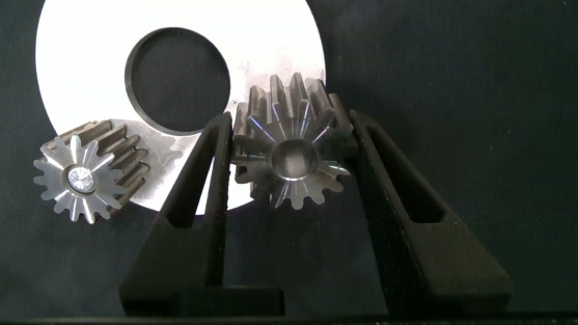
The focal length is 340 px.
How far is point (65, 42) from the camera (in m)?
0.15
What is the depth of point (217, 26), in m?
0.15
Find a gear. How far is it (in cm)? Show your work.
Position in the image: (91, 164)
Opposite edges: (73, 130), (112, 213)
Apparent size = sqrt((112 - 73)^2 + (213 - 130)^2) = 92 px
Actual size ≈ 3.9 cm
Distance = focal length * actual size / apparent size = 340 * 3.9 / 92 = 14.4 cm
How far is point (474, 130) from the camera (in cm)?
16.1
